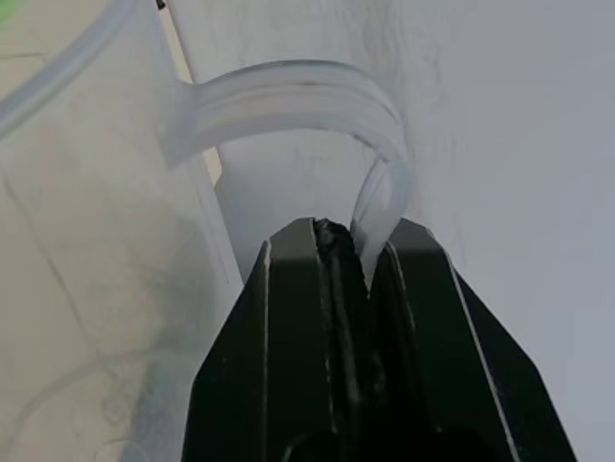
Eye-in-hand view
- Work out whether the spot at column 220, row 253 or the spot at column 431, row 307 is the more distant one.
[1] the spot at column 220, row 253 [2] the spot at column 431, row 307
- [1] the spot at column 220, row 253
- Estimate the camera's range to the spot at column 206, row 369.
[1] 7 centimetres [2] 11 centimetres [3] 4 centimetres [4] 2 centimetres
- [1] 7 centimetres
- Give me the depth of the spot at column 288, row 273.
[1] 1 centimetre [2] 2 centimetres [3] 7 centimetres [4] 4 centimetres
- [3] 7 centimetres
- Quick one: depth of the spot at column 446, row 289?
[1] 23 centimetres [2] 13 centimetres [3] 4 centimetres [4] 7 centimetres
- [4] 7 centimetres
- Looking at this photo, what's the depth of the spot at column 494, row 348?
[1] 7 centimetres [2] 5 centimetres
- [1] 7 centimetres
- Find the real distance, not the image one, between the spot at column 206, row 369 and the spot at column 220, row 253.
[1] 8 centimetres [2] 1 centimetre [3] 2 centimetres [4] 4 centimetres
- [4] 4 centimetres
